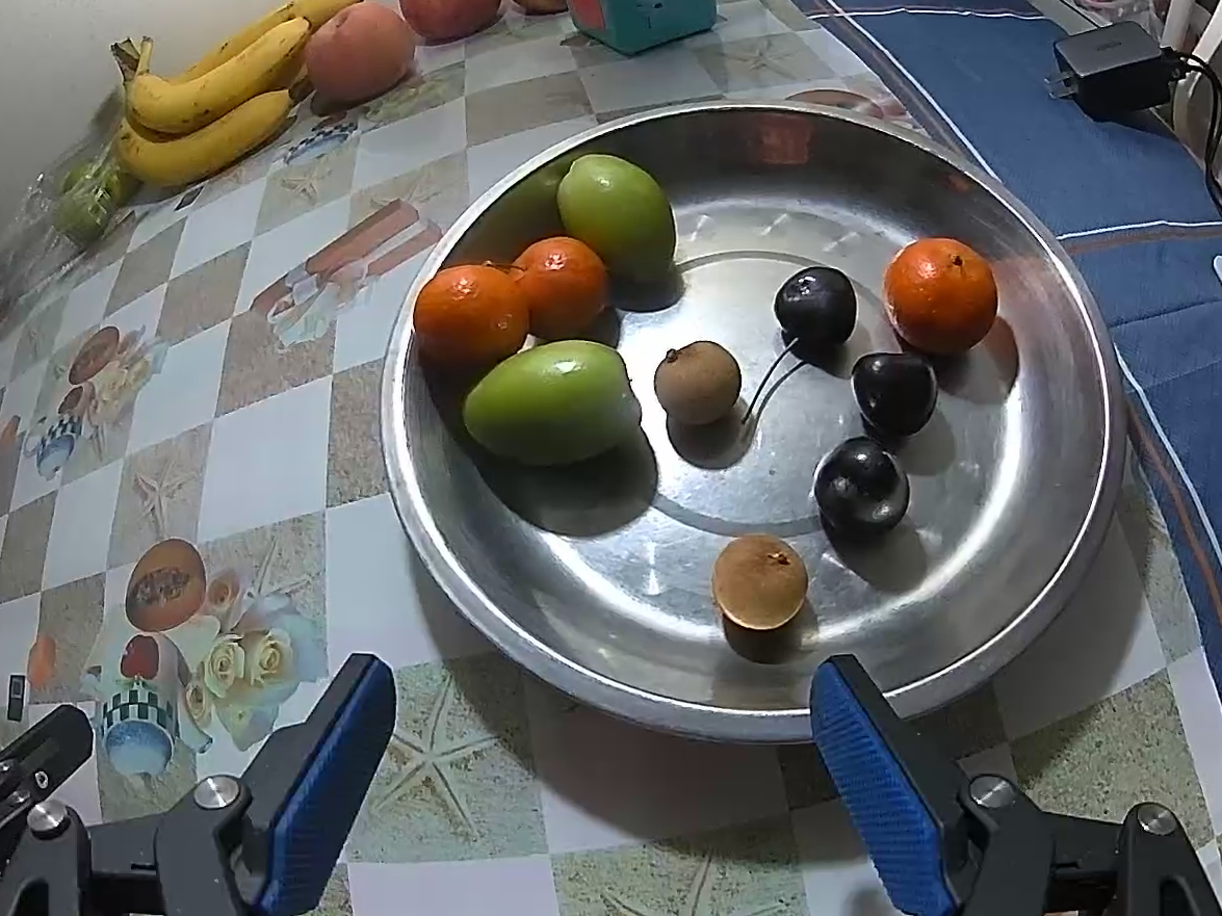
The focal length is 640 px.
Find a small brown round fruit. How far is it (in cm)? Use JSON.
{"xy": [759, 584], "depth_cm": 15.7}
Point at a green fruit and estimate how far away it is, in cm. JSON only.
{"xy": [551, 406], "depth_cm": 17.9}
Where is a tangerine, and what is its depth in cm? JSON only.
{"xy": [563, 275], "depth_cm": 20.2}
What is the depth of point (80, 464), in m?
0.267
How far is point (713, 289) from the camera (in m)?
0.224
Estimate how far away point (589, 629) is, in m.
0.170
